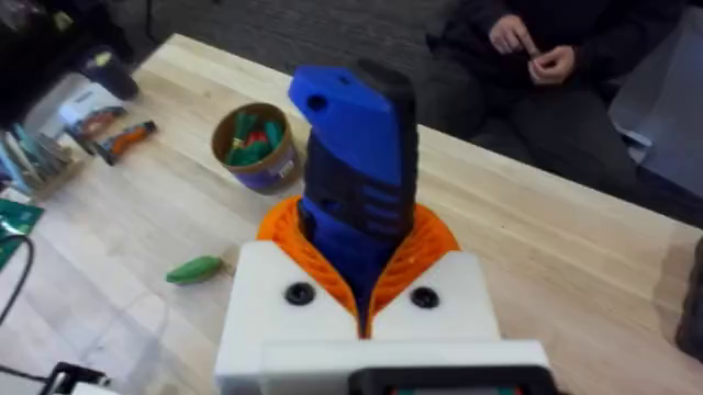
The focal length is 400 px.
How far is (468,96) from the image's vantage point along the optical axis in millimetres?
1195

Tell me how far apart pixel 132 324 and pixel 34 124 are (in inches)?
30.85

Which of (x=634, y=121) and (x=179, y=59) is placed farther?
(x=634, y=121)

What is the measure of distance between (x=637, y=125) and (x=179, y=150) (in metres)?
1.37

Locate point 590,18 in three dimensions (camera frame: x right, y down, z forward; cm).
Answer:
(57.1, -42.5, 97.8)

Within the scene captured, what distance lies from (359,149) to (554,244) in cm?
52.4

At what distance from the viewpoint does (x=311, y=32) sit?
97.14 inches

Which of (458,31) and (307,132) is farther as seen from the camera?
(458,31)

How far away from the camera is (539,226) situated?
1.990 feet

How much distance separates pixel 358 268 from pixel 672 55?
1.29 metres

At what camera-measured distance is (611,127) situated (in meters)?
1.01

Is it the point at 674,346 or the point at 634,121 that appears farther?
the point at 634,121

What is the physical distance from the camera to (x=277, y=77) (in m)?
0.89

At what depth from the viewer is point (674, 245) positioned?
0.56 meters

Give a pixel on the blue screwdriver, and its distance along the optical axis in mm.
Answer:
[357, 181], 167 mm

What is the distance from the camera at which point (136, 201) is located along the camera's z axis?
0.78m

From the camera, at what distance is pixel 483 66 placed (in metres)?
1.20

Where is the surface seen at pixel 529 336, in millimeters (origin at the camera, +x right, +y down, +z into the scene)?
(229, 192, 529)
